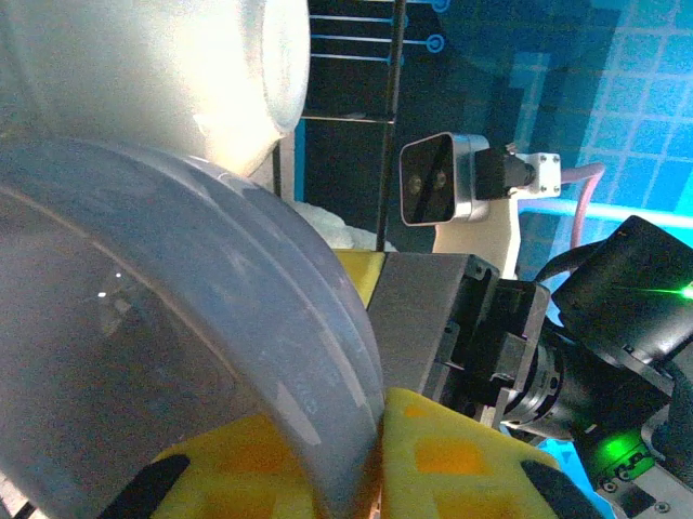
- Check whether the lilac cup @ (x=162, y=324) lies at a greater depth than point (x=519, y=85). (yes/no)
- no
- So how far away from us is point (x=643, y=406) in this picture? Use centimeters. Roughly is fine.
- 20 cm
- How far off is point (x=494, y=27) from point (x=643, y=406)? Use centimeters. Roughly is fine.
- 37 cm
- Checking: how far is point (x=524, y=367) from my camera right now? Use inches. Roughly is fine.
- 6 in
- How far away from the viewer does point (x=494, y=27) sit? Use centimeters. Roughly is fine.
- 41 cm
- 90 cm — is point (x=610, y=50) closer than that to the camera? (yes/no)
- yes
